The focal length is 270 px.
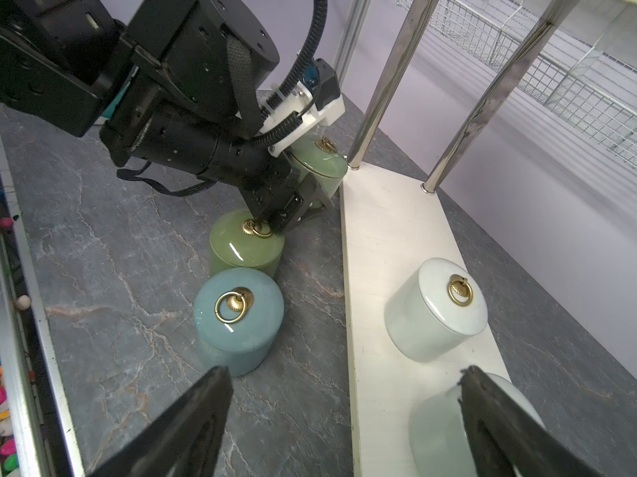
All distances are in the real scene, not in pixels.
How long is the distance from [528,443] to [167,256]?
36.0 cm

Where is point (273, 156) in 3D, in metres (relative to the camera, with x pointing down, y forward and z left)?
(-0.071, 0.250, 0.040)

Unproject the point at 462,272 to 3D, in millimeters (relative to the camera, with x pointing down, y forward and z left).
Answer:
(31, 248, -140)

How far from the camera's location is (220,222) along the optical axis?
0.292m

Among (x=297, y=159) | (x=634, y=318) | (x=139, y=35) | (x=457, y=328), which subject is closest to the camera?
(x=139, y=35)

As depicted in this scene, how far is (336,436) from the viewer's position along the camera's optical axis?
27.6 centimetres

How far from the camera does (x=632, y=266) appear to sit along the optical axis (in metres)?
0.428

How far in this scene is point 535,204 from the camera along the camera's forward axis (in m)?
0.513

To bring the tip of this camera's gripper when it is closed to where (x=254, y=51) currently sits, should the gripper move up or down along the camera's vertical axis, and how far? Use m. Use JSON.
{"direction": "up", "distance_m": 0.150}

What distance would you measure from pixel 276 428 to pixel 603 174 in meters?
0.634

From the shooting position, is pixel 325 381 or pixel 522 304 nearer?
pixel 325 381

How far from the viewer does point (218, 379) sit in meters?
0.094

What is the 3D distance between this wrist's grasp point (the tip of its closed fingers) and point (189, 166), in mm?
182

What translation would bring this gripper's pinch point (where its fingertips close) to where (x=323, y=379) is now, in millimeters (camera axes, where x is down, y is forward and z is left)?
(99, 208, 2)

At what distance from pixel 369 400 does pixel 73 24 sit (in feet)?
1.031

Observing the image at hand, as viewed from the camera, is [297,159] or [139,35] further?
[297,159]

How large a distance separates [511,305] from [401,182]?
0.987 feet

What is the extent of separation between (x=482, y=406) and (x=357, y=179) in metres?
0.395

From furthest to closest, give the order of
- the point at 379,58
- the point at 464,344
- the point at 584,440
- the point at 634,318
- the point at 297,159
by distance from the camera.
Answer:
the point at 379,58 > the point at 634,318 > the point at 584,440 > the point at 464,344 > the point at 297,159

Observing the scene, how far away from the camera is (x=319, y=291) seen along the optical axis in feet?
1.215

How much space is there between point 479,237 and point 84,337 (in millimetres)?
665

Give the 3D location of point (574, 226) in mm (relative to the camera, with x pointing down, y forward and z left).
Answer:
(-22, 475, -498)

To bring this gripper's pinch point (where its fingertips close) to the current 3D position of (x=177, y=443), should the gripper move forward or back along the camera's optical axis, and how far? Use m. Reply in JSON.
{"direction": "back", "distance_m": 0.021}

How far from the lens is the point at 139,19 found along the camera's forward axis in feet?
0.471

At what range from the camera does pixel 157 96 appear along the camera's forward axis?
0.163 metres

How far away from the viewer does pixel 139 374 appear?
0.262 meters
